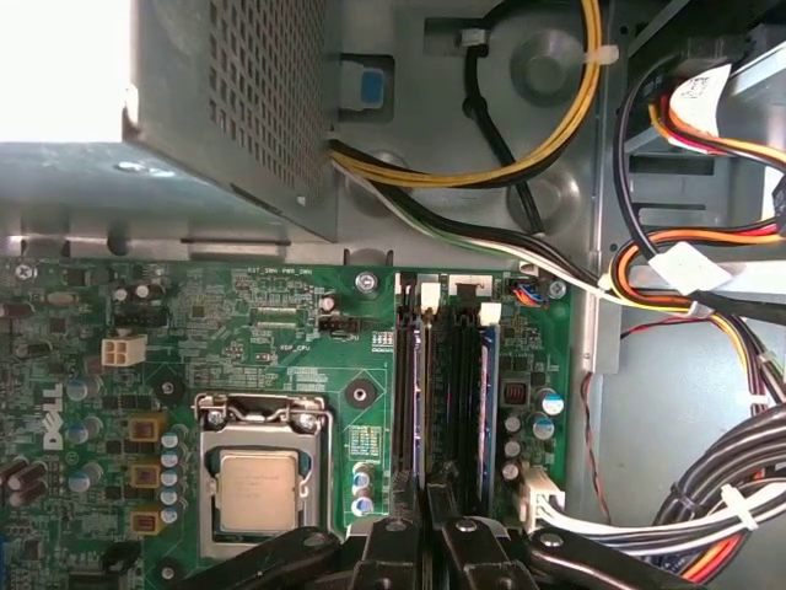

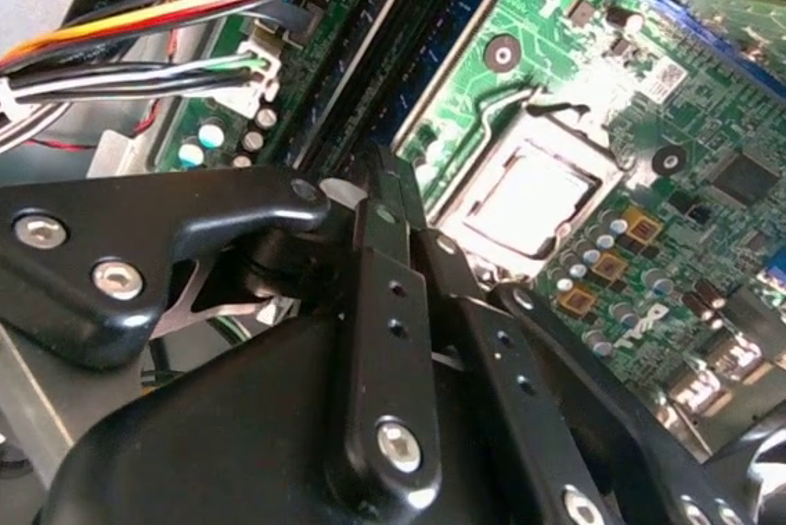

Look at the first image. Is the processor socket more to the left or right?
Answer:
Left.
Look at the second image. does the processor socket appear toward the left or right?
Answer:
Right.
